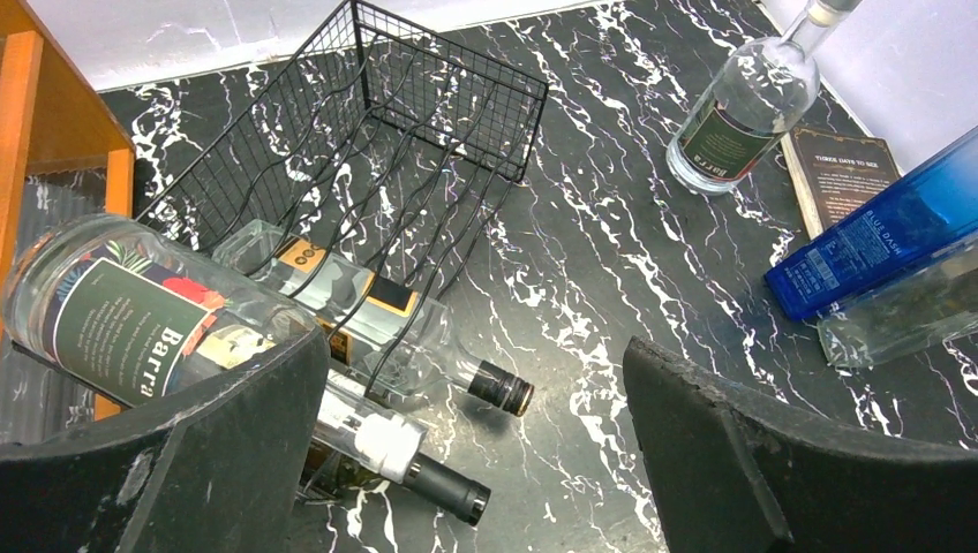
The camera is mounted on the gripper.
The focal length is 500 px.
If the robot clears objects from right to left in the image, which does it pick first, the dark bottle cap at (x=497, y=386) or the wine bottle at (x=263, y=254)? The dark bottle cap
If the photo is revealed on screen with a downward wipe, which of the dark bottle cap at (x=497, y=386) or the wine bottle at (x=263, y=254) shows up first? The wine bottle
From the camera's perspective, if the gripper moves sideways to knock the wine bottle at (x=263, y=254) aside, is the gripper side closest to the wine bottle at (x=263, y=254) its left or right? Left
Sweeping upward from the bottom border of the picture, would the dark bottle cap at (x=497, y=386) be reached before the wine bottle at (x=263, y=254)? Yes
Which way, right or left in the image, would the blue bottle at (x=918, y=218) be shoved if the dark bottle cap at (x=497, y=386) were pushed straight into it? Right
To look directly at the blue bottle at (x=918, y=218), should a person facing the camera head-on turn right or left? Left
